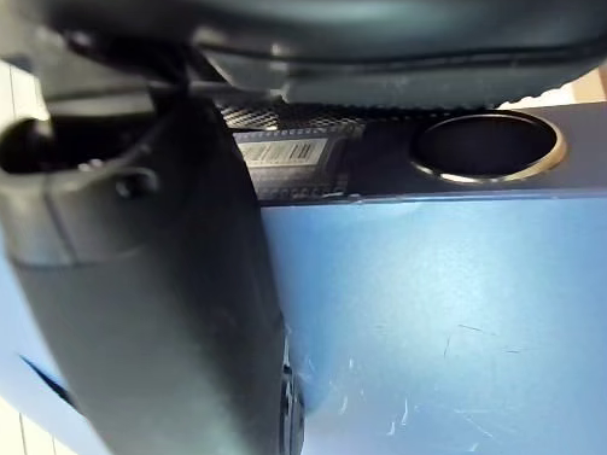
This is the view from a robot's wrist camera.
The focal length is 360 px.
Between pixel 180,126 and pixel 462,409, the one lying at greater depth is pixel 462,409.
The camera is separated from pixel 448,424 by 3.6 inches.
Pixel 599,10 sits 1.8 inches from the camera.
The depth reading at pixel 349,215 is 2.6 inches.
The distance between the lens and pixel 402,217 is 2.4 inches.
